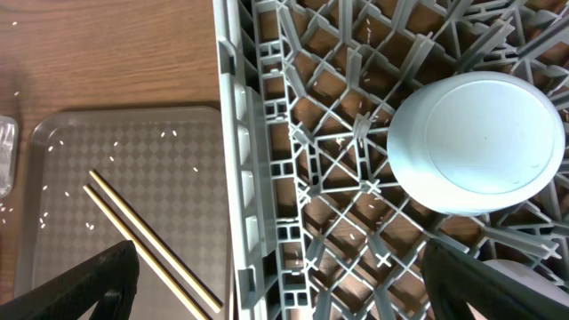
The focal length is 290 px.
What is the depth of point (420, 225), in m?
0.274
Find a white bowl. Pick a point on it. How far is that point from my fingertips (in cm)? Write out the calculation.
Where the fingertips would meet: at (281, 264), depth ≈ 9.5 cm
White bowl: at (476, 134), depth ≈ 19.9 cm
Ahead = object depth - fingertip depth = 19.9 - 9.5 = 10.4 cm
Right of the fingertips ≈ 13.6 cm
Down from the fingertips ≈ -5.1 cm
Total distance = sqrt(ahead^2 + right^2 + down^2) = sqrt(10.4^2 + 13.6^2 + (-5.1)^2) = 17.9 cm
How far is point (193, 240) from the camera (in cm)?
33.5
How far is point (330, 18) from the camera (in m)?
0.316
